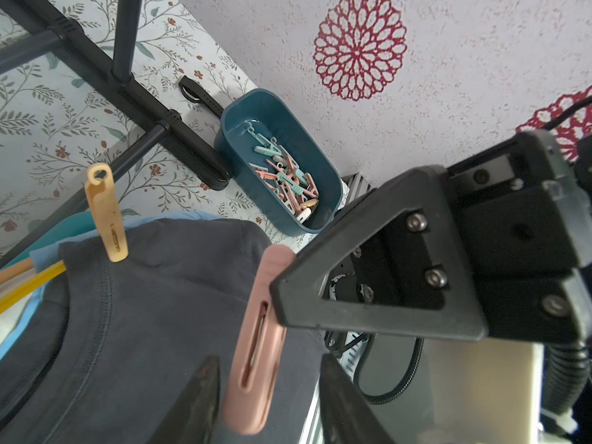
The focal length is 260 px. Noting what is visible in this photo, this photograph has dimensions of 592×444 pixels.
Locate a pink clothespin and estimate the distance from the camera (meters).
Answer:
(255,345), 0.082 meters

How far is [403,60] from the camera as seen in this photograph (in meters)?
0.482

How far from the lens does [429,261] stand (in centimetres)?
9.5

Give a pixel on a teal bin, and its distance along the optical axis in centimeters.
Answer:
[265, 109], 48.3 centimeters

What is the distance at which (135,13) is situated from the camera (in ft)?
0.877

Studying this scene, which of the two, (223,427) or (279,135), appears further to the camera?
(279,135)

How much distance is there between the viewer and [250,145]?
0.463 meters

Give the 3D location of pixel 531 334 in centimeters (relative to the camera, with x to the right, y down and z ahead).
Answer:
(7.6, 3.4, 9.0)

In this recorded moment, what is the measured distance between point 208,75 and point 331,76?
252 mm

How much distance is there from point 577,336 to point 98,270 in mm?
241

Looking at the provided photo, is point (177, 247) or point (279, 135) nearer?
point (177, 247)

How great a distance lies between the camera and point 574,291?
0.086 metres

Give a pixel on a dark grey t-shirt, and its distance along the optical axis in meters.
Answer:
(149, 313), 0.177 meters

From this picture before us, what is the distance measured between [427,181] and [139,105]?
385 millimetres

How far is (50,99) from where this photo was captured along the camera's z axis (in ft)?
0.959

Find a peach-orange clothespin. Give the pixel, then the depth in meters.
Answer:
(106, 213), 0.160 meters

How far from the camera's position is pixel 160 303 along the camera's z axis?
182mm

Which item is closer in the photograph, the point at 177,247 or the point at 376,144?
the point at 177,247

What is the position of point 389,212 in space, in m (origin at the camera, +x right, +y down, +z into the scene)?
(0.032, -0.003, 0.091)

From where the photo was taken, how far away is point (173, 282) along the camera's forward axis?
19.0 centimetres

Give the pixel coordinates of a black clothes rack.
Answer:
(149, 101)
